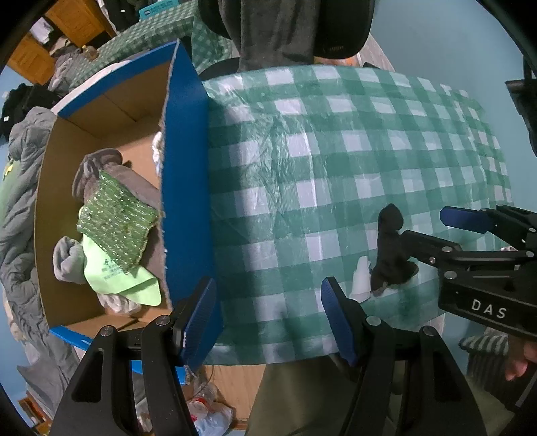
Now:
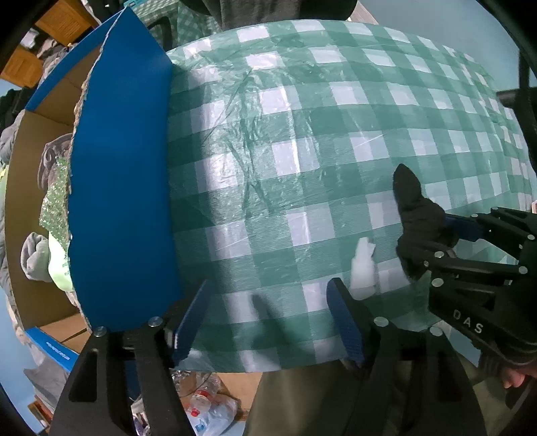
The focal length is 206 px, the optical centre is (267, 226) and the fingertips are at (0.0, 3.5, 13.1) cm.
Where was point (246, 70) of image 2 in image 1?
[275, 115]
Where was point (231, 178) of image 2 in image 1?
[264, 207]
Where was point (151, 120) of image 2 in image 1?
[199, 153]
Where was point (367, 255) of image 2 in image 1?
[365, 269]
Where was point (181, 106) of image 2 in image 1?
[220, 140]
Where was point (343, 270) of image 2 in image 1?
[345, 280]
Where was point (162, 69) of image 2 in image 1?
[202, 103]
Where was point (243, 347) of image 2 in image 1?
[266, 341]
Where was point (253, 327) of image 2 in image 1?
[276, 324]
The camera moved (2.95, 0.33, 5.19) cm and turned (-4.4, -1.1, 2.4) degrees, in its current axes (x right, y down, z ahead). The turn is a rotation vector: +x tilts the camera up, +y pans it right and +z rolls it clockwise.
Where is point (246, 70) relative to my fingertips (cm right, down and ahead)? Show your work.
Match in image 1: (275, 115)
Lens distortion: too large to triangulate
Depth ≈ 16.4 cm
Right of the camera ≈ -2.2 cm
Down from the camera ≈ -15.7 cm
Offset = (right, down, depth) − fingertips = (-2.2, -15.7, 16.4) − (0.0, 3.5, 13.1) = (-2.2, -19.2, 3.3) cm
If I closed now, would that point be between the fingertips? no
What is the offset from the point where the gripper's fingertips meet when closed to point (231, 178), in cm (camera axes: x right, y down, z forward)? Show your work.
Match in image 1: (264, 207)
Lens distortion: small
With the camera's turn undone = (264, 207) rotated by (4.4, 1.1, -2.4) degrees = (267, 191)
Shift in x = 267 − 231 = 36 px
Pixels from centre = 267 − 267 = 0 px
Depth = (focal length × move right − pixels from centre × move ahead) / shift = (206 × 2.95 − 0 × 5.19) / 36 = (607.7 − 0) / 36 = 607.7 / 36 = 16.9 cm
Right of the camera = (x − centre x) × depth / focal length = (231 − 267) × 16.9 / 206 = -3.0 cm
Down from the camera = (y − centre y) × depth / focal length = (178 − 226) × 16.9 / 206 = -3.9 cm
Offset = (right, down, depth) − fingertips = (-3.0, -3.9, 16.9) − (0.0, 3.5, 13.1) = (-3.0, -7.4, 3.8) cm
If I closed now, would that point be between the fingertips? no
